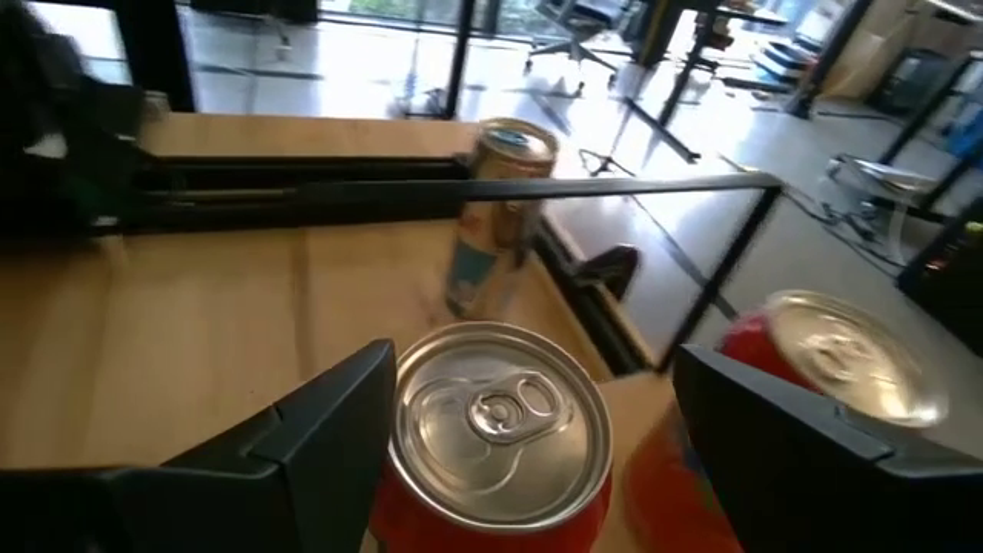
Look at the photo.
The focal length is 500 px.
Quick check: fingertips to the red canned beverage at (810,338), along the approach axis, how far (millimetres)? No need to be exact. -> 46 millimeters
Find the left/right offset of the red canned beverage at (810,338) relative to the tips of the gripper. Report lengths in millimetres. No need to be exact. -> 89 millimeters to the right
